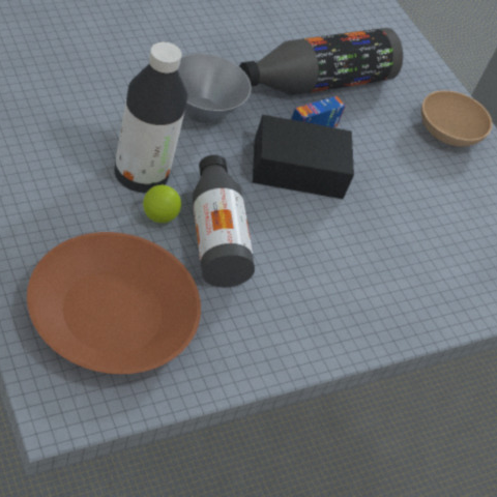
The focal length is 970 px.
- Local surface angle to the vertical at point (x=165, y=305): 63 degrees
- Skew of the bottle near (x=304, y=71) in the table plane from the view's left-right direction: 25 degrees
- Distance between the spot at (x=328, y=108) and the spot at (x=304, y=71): 5 cm
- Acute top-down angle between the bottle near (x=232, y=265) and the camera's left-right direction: 82 degrees
